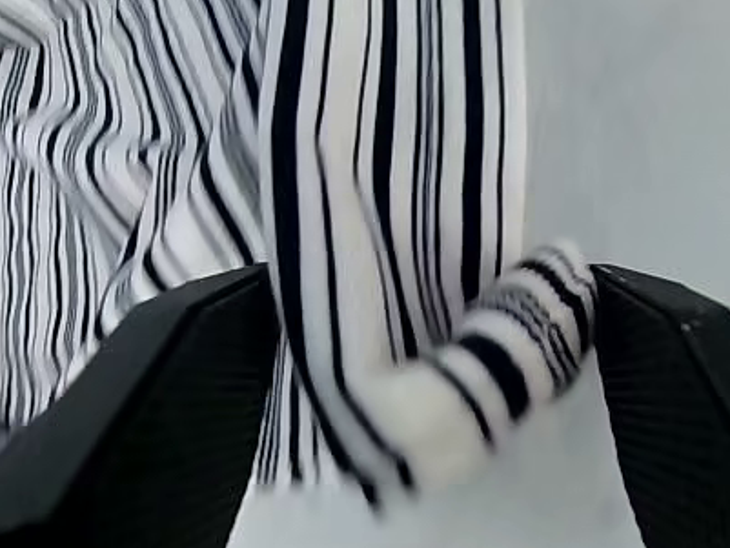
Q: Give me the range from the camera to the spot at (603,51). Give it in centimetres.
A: 11.7 cm
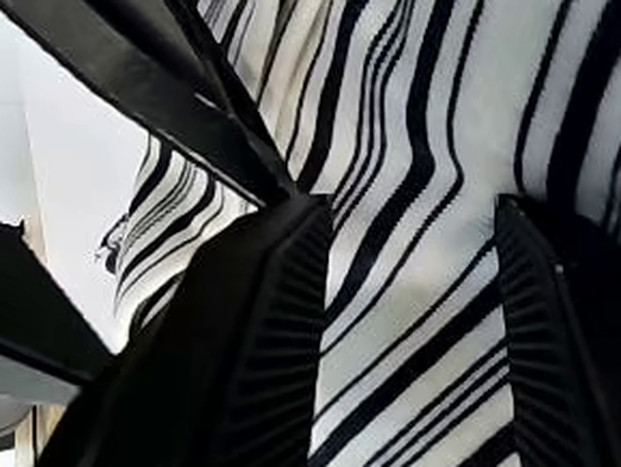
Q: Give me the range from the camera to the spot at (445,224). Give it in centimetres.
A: 11.0 cm
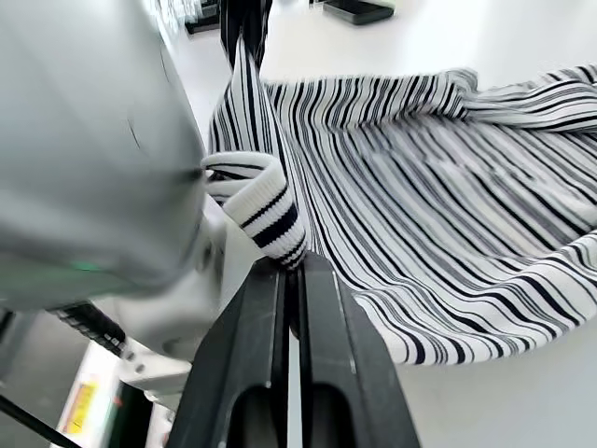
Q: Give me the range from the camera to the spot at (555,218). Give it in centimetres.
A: 18.1 cm
